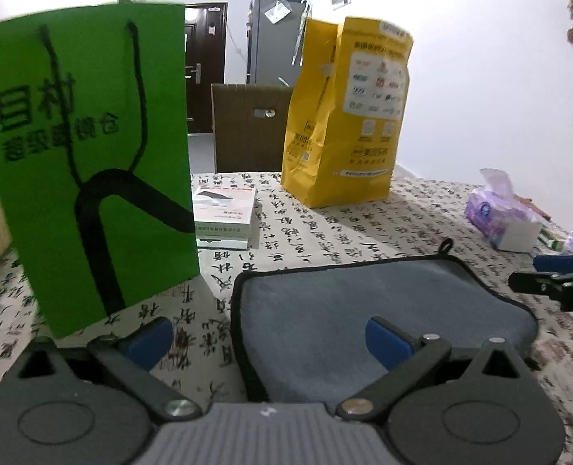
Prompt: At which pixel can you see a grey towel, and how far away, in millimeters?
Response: (385, 295), 283mm

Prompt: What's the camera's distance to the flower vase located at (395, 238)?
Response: Flower vase not found

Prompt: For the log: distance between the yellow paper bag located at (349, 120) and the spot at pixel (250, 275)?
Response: 265mm

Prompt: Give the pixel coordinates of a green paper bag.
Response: (93, 168)

